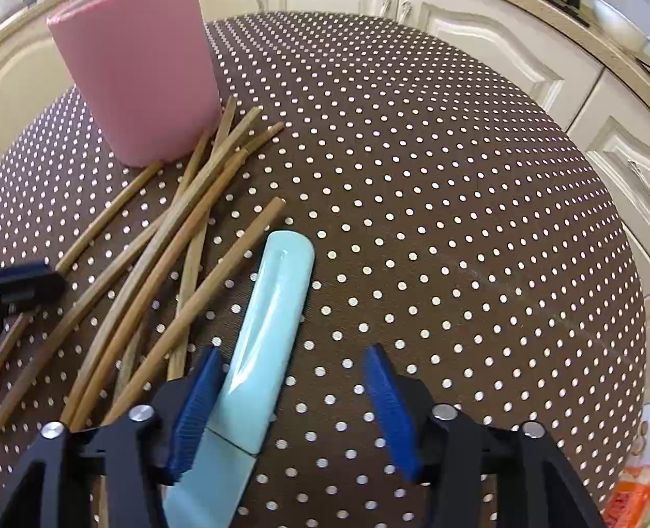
Q1. Pixel 526,187 is it farther from camera than pixel 504,74? (Y/N)
A1. N

Q2. Please compute the straight-line distance between pixel 504,74 and pixel 523,161. Give it in mm.
A2. approx. 398mm

Q3. Say whether pixel 509,441 is located less than 50mm from the camera that shot this. (Y/N)
A3. N

Q4. What's the camera depth reading for pixel 263,418, in mm?
A4. approx. 110mm

Q5. What's the camera's distance to pixel 265,244, in mm?
A5. approx. 149mm

Q6. Estimate the camera's range to pixel 523,161. Give it in mm.
A6. approx. 194mm

Q7. Quick check: how far is pixel 124,282 from pixel 265,244, in mm?
A7. approx. 73mm

